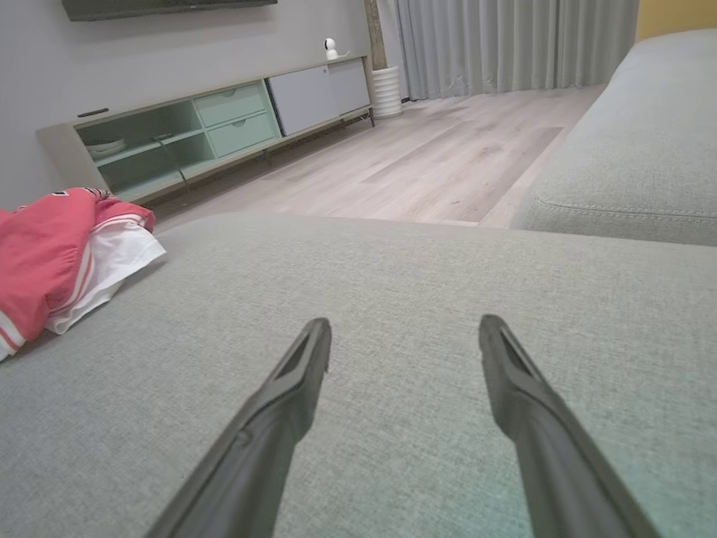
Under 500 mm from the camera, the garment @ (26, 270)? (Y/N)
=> Y
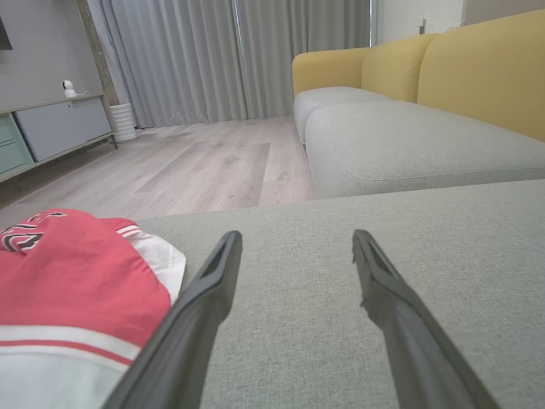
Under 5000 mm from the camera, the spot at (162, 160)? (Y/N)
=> Y
